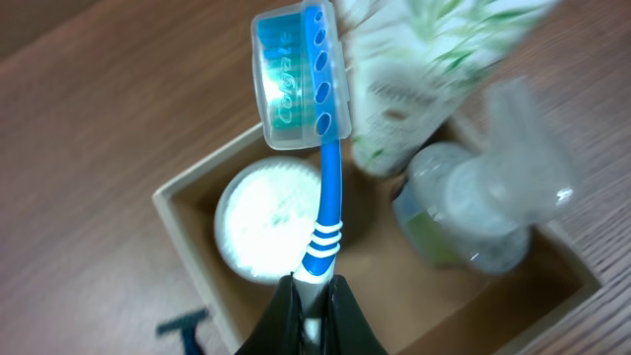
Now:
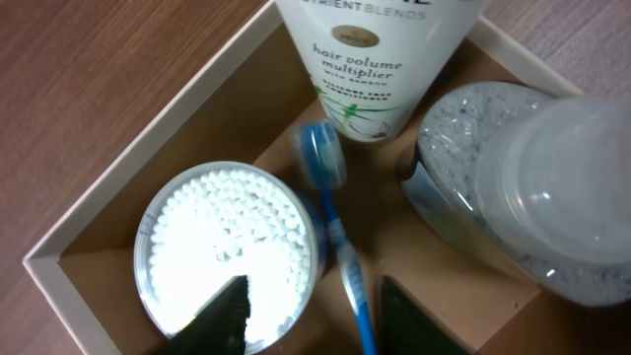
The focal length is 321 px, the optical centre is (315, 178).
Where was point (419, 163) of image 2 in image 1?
[405, 185]
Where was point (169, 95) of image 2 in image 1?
[234, 111]
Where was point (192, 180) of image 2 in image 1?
[265, 166]
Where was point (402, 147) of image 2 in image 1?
[396, 181]
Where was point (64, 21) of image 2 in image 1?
[166, 42]
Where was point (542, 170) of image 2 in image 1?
[463, 187]
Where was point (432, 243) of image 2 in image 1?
[405, 250]
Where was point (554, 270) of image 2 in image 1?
[468, 247]
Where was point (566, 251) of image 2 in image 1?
[470, 228]
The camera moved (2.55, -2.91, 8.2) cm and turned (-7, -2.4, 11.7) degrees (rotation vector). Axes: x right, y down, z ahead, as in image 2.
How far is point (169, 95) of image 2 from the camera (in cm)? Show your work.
Match in image 1: (234, 111)
Lens distortion: small
With the camera's turn undone = (234, 111) rotated by (7, 2.4, -11.7) degrees = (230, 87)
Parallax in x = 230 - 169 = 61 px
Pixels from centre = 230 - 315 = -85 px
Depth = (focal length × move right - pixels from centre × move ahead) / parallax = (321 × 2.55 - (-85) × 8.2) / 61 = (818.55 - (-697)) / 61 = 1515.55 / 61 = 24.8 cm
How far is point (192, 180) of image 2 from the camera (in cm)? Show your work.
Match in image 1: (265, 166)
Lens distortion: small
With the camera's turn undone = (265, 166) rotated by (7, 2.4, -11.7) degrees = (273, 136)
Parallax in x = 273 - 192 = 81 px
Pixels from centre = 273 - 315 = -42 px
Depth = (focal length × move right - pixels from centre × move ahead) / parallax = (321 × 2.55 - (-42) × 8.2) / 81 = (818.55 - (-344.4)) / 81 = 1162.95 / 81 = 14.4 cm
